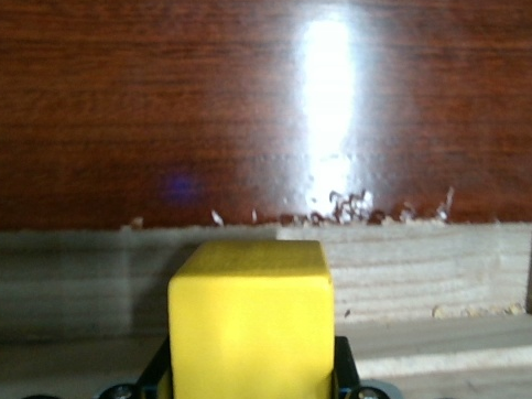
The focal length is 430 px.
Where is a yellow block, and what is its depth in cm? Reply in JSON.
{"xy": [249, 302], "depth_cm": 13.1}
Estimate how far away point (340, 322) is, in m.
0.22
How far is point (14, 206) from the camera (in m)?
0.11
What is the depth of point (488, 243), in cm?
23.1
